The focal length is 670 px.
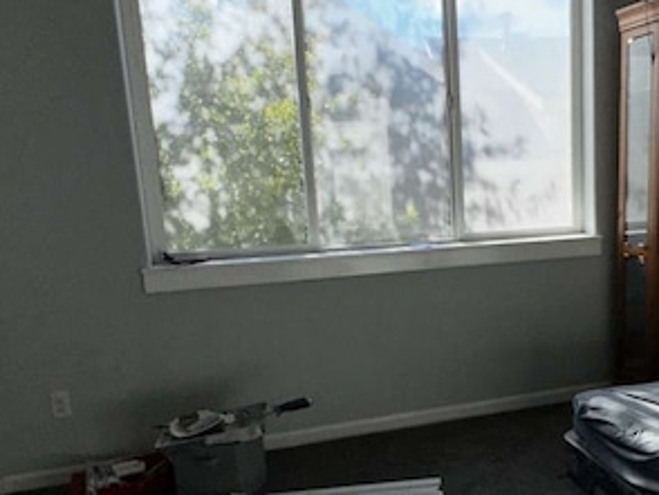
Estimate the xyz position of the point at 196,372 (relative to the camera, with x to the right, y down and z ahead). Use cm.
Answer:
(-55, 55, 304)

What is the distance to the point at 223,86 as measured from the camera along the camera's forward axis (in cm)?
303

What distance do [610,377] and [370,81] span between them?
1.95 m

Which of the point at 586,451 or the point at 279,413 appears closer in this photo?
the point at 586,451

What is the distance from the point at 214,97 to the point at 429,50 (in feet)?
3.20

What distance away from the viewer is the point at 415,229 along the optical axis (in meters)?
3.20

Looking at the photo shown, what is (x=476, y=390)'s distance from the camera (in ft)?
10.6

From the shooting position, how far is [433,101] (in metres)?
3.16

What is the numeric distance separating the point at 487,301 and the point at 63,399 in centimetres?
187

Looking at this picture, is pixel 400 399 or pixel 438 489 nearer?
pixel 438 489

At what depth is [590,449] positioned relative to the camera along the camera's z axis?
2278mm

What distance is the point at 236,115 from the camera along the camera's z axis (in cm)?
304

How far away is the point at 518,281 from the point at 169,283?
159 cm

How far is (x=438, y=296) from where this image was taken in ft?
10.3

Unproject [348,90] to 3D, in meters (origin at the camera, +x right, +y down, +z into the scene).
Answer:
(0.11, -0.69, 3.10)

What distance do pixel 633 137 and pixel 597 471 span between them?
161 centimetres

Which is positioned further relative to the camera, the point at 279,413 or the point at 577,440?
the point at 279,413

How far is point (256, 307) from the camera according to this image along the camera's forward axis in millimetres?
3035

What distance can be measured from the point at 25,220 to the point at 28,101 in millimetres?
447

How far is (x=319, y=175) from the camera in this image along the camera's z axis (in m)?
3.10

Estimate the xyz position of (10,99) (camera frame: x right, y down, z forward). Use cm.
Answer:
(-115, -53, 287)
